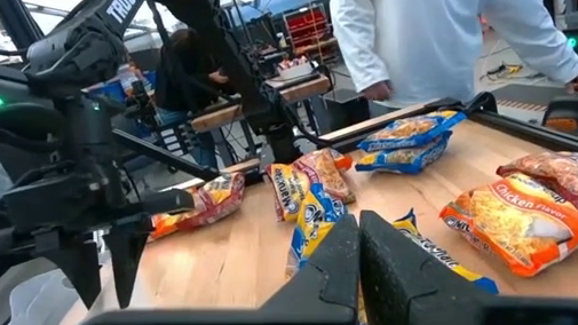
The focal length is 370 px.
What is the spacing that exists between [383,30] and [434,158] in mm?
427

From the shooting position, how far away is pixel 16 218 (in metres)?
0.32

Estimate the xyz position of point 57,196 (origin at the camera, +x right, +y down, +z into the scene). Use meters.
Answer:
(-0.187, 0.028, 0.317)

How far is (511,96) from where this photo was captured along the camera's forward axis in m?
3.08

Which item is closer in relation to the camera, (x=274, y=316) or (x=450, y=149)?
(x=274, y=316)

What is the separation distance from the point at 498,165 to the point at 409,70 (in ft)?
1.42

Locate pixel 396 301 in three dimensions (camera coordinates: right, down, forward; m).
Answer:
(0.020, 0.025, 0.066)

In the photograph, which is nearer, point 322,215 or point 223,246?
point 322,215

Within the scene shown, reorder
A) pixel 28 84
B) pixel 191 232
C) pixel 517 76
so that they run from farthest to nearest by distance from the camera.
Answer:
pixel 517 76
pixel 191 232
pixel 28 84

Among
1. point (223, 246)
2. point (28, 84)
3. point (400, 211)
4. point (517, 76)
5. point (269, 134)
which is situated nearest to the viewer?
point (28, 84)

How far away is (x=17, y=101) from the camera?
32.1 cm

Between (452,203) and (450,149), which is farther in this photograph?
(450,149)

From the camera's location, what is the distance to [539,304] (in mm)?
34

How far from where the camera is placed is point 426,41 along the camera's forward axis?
83.1 centimetres

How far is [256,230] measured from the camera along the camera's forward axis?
564 millimetres

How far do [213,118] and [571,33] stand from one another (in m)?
2.90

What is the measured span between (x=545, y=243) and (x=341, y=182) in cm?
30.1

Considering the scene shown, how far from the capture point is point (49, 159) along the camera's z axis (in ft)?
1.16

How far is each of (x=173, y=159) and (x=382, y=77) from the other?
501mm

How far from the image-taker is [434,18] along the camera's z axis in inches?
31.96

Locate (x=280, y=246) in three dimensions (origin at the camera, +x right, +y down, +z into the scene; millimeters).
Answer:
(-10, 112, 496)

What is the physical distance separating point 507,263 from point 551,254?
3.3cm

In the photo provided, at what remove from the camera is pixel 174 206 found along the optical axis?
353mm
